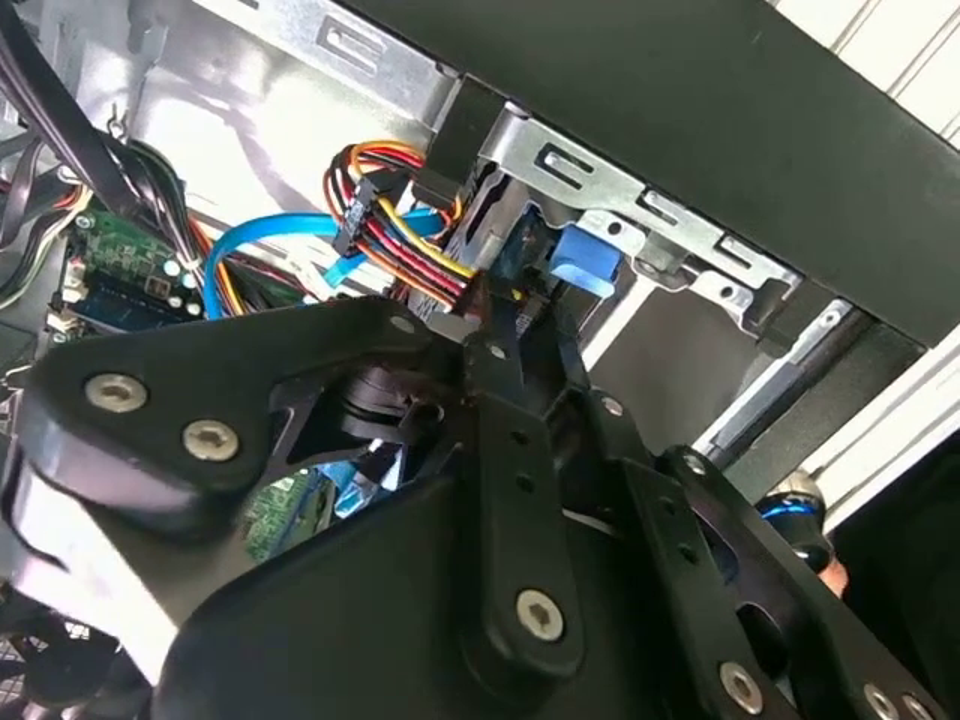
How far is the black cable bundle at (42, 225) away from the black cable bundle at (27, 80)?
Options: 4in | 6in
6in
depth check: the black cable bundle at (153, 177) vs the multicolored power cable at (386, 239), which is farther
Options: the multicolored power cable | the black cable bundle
the black cable bundle
